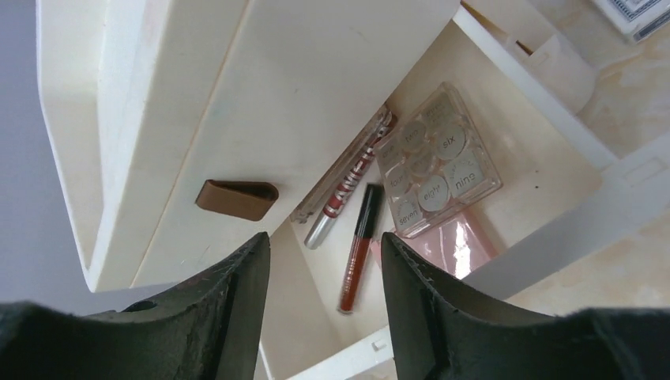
What's the z-distance of point (650, 266) from the camera?
=> About 19.9 cm.
Less than 32 cm from the camera: is that where point (391, 142) is? Write 1 for yes and 0 for no.
=> 1
the depth at point (346, 165)?
=> About 24.8 cm.
Could you estimate how far point (584, 214) is from the camera?
=> About 10.0 cm.
Need the farther of point (599, 152) and point (158, 264) from the camera.
=> Point (158, 264).
